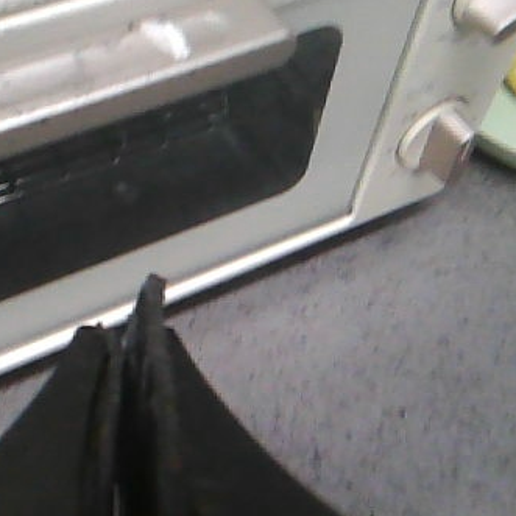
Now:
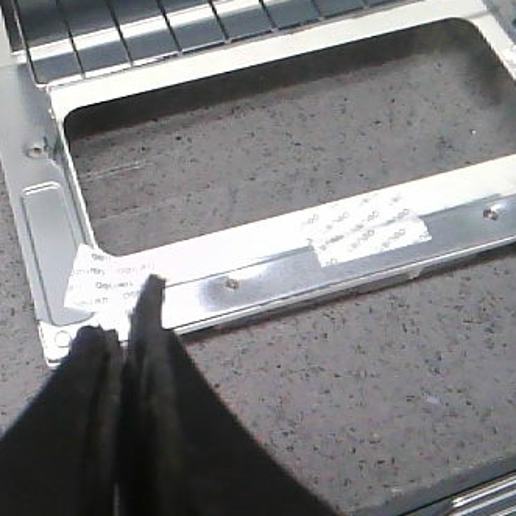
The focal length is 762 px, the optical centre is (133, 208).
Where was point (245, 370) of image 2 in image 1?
out of view
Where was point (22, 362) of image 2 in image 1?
out of view
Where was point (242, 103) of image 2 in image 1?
hidden
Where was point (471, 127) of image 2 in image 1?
[346, 417]
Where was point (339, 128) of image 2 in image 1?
hidden
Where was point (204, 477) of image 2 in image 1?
on the gripper
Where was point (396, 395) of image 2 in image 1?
out of view
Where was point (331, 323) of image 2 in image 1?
out of view
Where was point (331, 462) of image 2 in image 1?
out of view
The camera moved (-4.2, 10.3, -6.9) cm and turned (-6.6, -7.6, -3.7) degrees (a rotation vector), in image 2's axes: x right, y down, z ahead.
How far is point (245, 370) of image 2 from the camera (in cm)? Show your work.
Match in image 1: out of view, so can't triangulate
Depth: about 33.4 cm
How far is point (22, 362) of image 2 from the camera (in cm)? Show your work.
Match in image 1: out of view, so can't triangulate
Depth: about 34.3 cm
